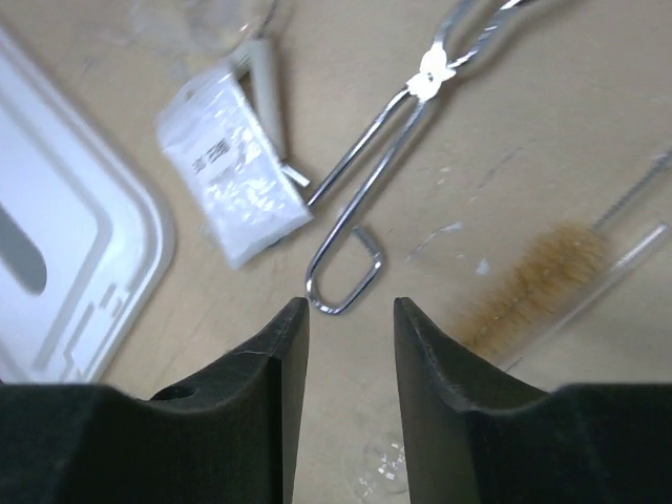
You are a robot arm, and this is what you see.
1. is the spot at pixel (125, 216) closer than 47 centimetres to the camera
Yes.
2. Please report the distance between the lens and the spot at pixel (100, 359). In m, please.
Roughly 0.306 metres.
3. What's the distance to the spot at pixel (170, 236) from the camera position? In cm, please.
Roughly 27.1 centimetres.
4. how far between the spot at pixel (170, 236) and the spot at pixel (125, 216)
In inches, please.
Roughly 1.1 inches.
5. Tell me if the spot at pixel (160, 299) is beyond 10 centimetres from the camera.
Yes.
